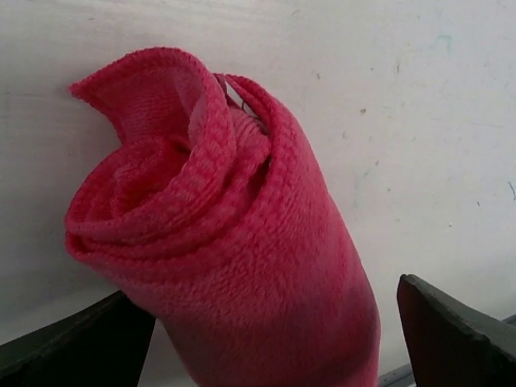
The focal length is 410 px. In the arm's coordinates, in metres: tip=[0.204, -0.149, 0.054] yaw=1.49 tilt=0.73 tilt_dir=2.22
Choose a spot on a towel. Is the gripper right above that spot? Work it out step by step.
Towel: at (211, 218)
Where the gripper would land: (278, 280)
Error right in the image ≈ -0.038 m
Error up in the image ≈ 0.045 m
Image right, in the arm's axes = (cos(yaw), sin(yaw)) = (cos(1.49), sin(1.49)) = (0.081, 0.997)
Image up, in the arm's axes = (-sin(yaw), cos(yaw)) = (-0.997, 0.081)
Move = error right * image right + error up * image up = -0.038 * (0.081, 0.997) + 0.045 * (-0.997, 0.081) = (-0.048, -0.034) m
Goal = tip + move = (0.204, -0.149) + (-0.048, -0.034) = (0.156, -0.183) m
Length of the move = sqrt((-0.048)^2 + (-0.034)^2) = 0.059 m
Lined up (within 0.02 m)? 0.059 >= 0.02, so no
